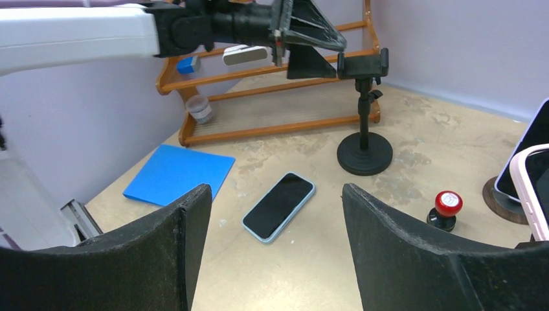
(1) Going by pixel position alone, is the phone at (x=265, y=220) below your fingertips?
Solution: yes
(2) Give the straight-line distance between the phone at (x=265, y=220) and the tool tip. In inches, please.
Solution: 15.5 inches
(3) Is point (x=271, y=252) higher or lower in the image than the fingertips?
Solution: lower
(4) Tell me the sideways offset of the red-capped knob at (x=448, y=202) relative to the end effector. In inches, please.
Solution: right: 9.8 inches
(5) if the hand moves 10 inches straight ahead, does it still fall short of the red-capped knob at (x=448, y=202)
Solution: no
